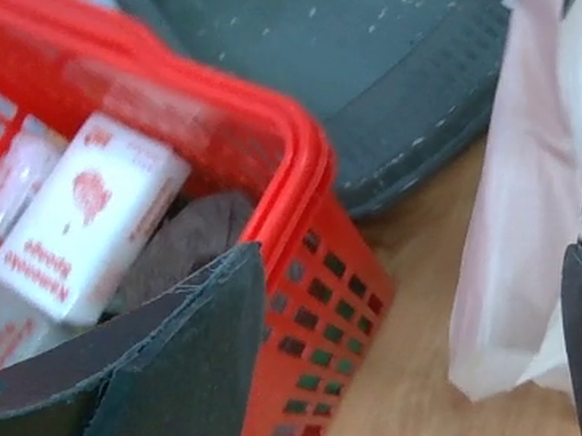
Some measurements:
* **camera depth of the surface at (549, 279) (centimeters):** 17.1
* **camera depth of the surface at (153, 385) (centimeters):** 9.1
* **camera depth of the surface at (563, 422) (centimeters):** 41.0
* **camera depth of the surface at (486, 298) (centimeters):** 17.0
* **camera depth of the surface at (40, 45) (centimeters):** 36.9
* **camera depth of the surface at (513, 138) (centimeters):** 17.4
